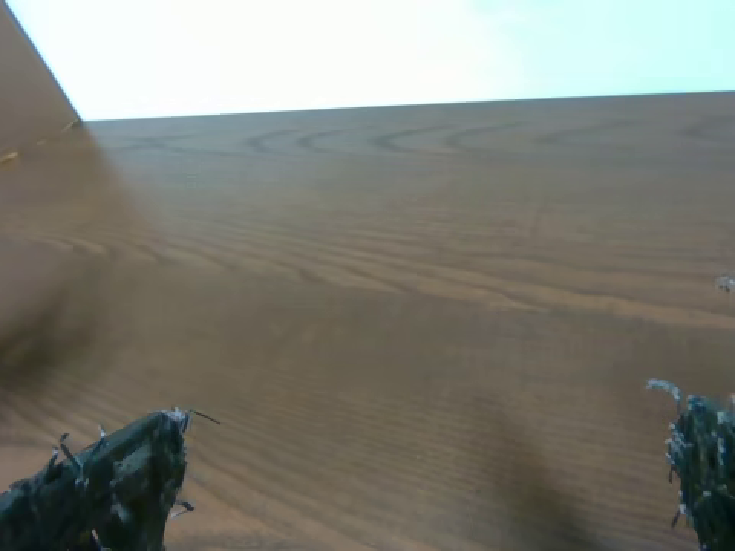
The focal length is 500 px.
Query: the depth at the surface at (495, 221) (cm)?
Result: 41.4 cm
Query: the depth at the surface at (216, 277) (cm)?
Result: 45.6 cm
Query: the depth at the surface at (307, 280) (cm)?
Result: 41.6 cm
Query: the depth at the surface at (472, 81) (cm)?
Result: 60.9 cm
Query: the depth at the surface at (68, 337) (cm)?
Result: 44.2 cm
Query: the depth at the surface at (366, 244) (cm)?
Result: 43.7 cm
